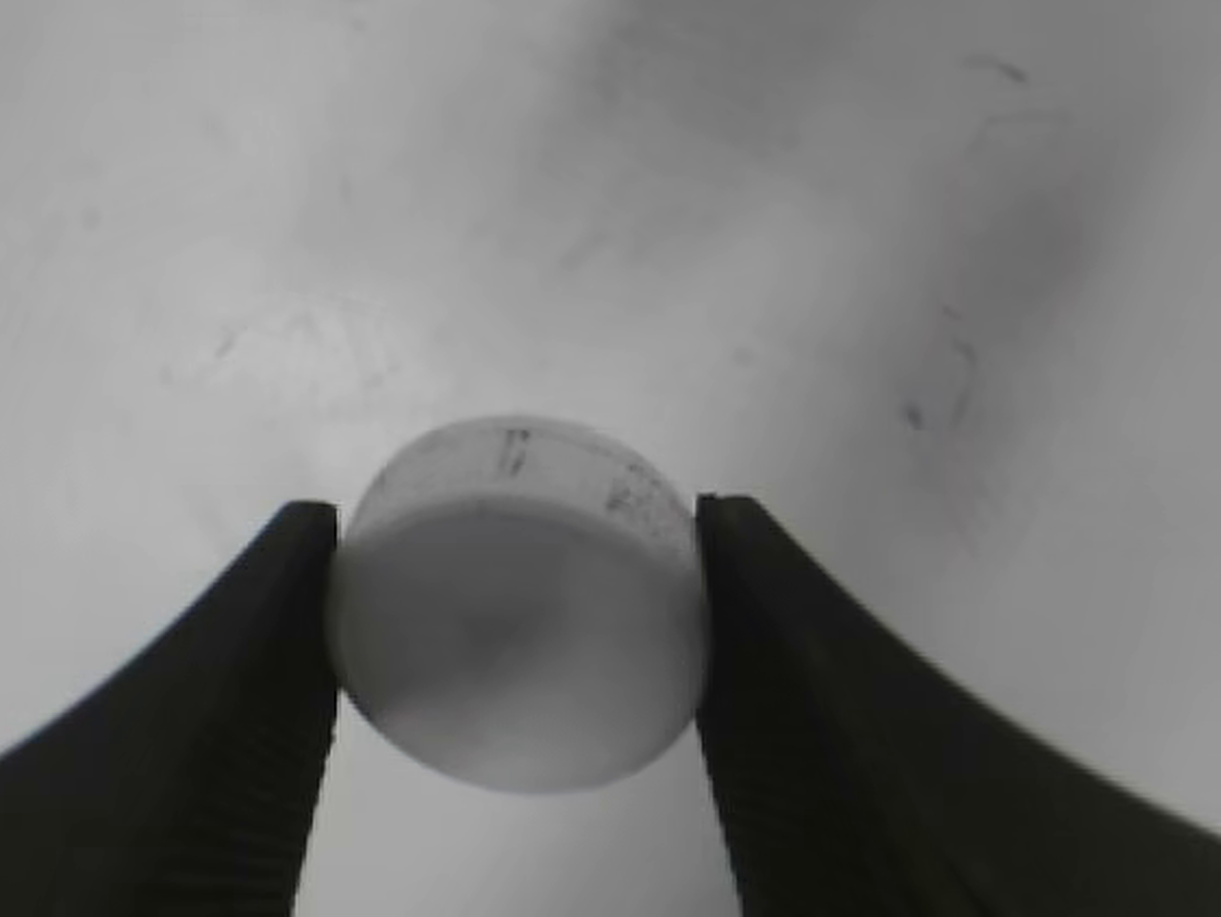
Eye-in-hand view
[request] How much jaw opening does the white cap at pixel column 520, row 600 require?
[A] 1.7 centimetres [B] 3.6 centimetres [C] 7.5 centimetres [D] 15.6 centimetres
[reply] [B]
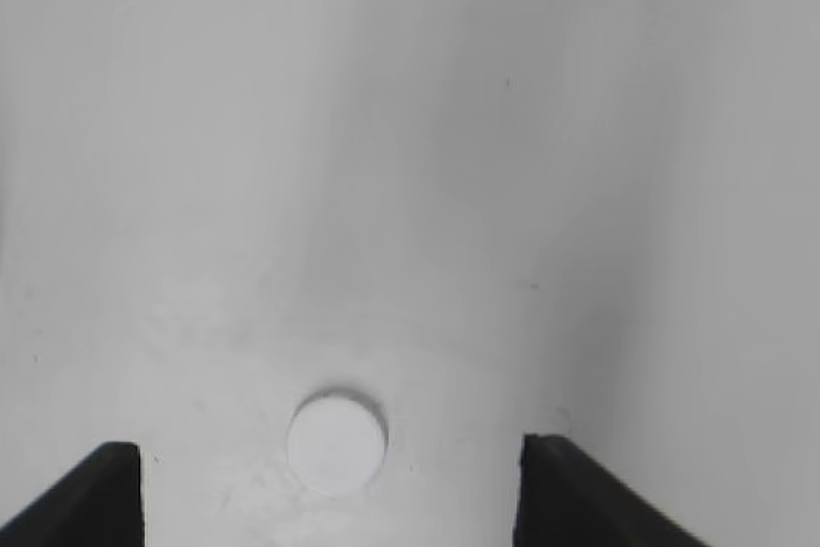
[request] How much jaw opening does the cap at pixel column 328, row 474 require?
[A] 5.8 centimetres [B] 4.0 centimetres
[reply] [B]
